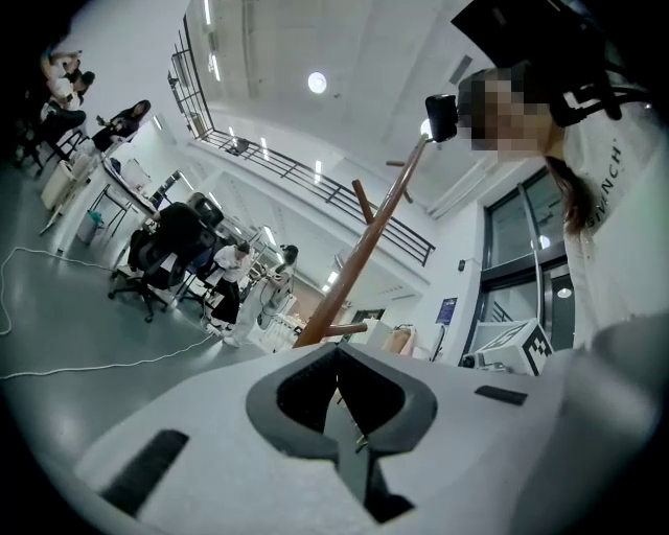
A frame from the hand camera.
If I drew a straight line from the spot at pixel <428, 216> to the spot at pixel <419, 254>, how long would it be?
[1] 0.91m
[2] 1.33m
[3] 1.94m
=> 2
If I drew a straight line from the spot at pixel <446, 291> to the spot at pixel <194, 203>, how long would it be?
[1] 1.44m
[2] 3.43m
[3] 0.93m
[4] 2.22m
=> 2
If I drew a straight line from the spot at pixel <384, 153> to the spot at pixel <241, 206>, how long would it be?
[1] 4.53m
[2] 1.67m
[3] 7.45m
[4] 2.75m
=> 1
